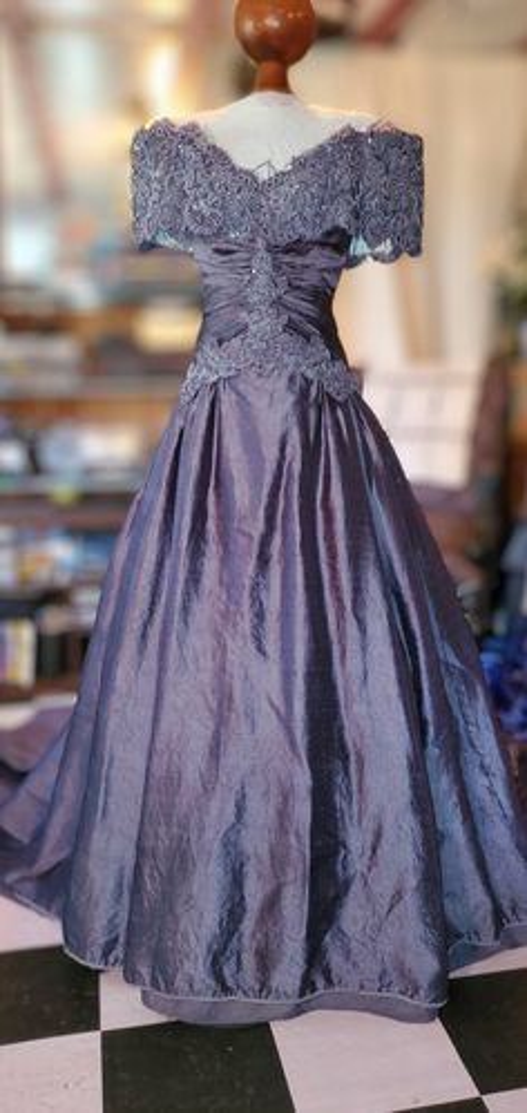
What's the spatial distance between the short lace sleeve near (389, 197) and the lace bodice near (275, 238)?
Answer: 20 centimeters
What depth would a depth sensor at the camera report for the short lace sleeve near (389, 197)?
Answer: 234 centimeters
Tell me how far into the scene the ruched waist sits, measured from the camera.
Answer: 233 centimeters
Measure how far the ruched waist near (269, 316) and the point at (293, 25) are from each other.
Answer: 50 centimeters
